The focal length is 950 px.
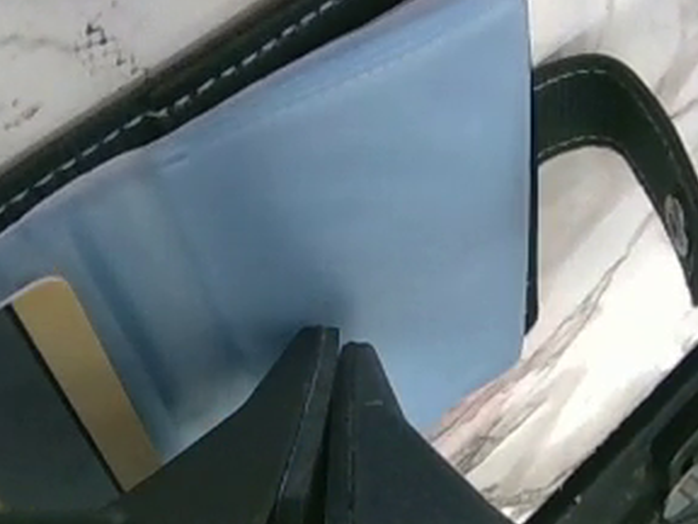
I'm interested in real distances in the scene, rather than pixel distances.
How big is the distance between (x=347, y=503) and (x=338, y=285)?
0.197 ft

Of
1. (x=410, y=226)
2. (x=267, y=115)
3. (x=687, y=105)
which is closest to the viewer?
(x=267, y=115)

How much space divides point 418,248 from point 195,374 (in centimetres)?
3.8

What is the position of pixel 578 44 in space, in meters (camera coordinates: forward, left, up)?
(0.163, -0.040, 0.038)

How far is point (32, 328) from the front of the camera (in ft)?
0.346

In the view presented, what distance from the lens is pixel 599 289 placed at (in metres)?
0.224

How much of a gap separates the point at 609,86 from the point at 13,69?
0.100m

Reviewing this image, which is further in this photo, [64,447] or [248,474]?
[64,447]

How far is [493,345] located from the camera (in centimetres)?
17.9

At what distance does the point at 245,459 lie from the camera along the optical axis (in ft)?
0.306

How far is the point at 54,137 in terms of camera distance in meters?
0.105

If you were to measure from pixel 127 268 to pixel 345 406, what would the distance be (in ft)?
0.101

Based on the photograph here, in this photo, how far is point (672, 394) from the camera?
30.9 cm

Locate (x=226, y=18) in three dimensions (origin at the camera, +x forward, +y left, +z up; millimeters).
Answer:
(112, 14, 29)

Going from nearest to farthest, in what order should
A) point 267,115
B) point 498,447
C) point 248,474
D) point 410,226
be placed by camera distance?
point 248,474
point 267,115
point 410,226
point 498,447

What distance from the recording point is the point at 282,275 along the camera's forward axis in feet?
0.432

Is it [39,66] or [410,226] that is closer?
[39,66]

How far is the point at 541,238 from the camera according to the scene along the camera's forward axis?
7.55 inches

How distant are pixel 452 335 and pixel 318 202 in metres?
0.051

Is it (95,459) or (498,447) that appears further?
(498,447)

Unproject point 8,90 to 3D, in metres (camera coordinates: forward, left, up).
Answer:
(0.099, 0.035, 0.018)

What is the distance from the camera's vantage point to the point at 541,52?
0.157 metres

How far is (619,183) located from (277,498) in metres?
0.140
